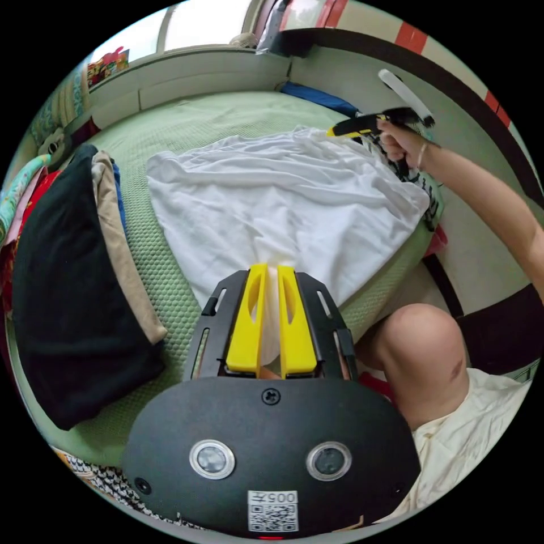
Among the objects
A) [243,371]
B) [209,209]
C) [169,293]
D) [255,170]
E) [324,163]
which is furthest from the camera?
[324,163]

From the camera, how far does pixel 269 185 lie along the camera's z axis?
0.227 meters

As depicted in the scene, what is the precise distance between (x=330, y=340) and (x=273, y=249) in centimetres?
13.1

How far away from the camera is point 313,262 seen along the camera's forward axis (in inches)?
7.39

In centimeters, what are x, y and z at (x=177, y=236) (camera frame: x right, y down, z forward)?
(-11.3, -4.7, 16.3)

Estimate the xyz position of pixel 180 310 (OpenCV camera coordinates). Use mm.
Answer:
(-96, 35, 145)

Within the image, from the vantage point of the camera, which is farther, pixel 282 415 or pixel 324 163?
pixel 324 163

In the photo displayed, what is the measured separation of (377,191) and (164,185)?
0.374 metres

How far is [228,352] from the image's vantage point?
0.068m

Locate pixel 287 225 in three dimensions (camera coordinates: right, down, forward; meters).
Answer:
(0.016, -0.067, 0.204)

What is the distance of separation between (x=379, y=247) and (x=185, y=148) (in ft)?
1.315

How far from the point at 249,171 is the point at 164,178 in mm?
136

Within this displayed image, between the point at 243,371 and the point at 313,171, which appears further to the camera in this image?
the point at 313,171

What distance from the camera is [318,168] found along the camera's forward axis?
0.254 m

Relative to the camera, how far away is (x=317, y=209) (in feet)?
0.744

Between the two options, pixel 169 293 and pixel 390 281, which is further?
pixel 390 281

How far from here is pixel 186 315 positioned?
0.145 metres

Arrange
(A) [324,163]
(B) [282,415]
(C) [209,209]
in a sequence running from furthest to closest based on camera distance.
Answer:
1. (A) [324,163]
2. (C) [209,209]
3. (B) [282,415]

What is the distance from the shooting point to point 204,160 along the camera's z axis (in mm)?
213

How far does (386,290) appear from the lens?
20.3cm

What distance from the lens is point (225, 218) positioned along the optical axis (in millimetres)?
189

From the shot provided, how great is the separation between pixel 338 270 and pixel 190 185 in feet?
0.789

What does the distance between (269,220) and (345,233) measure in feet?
0.345
